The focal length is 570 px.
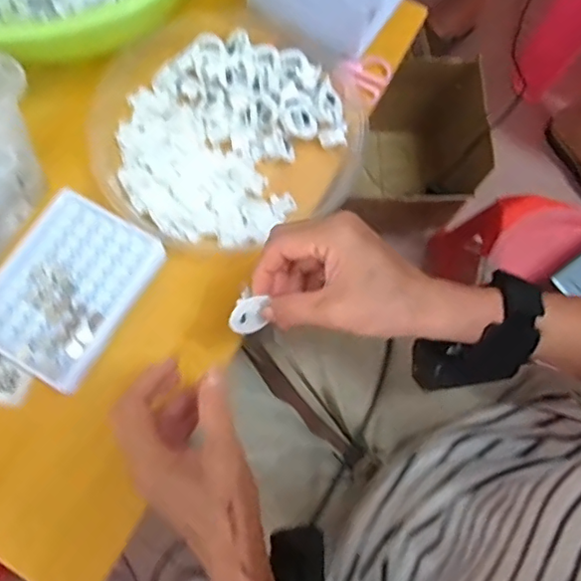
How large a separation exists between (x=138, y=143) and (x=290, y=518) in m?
0.338

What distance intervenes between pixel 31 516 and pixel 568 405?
42.9 cm

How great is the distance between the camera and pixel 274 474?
49.4 centimetres

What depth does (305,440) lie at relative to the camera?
1.763 ft

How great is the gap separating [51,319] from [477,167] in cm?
79.4

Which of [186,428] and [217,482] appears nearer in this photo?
[217,482]

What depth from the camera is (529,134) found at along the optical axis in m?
1.044

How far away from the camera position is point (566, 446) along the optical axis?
414 mm

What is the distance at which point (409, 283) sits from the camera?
34.7 cm

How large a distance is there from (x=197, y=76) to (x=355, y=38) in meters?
0.151

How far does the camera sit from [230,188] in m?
0.479

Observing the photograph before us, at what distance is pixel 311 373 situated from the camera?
1.737 ft

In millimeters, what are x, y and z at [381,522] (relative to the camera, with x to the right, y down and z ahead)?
(66, 166, 444)

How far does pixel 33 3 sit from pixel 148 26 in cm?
10.9

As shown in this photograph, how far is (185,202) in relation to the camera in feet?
1.546

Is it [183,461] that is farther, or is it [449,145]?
[449,145]

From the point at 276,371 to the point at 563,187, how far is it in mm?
771

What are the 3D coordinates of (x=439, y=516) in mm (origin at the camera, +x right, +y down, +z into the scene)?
(97, 146, 402)

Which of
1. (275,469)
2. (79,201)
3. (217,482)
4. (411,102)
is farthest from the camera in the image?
(411,102)

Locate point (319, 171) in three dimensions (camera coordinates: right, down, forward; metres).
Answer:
(0.026, -0.108, 0.501)

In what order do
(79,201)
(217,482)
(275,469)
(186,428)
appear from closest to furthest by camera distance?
(217,482), (186,428), (79,201), (275,469)

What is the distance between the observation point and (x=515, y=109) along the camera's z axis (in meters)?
1.035

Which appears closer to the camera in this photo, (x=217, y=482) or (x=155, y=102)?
(x=217, y=482)
